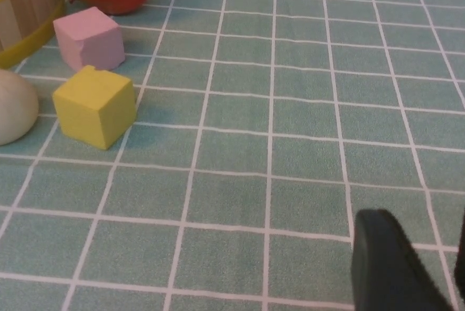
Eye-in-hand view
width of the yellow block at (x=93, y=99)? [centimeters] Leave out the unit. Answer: 5.4
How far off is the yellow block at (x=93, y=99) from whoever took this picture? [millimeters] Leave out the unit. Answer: 290
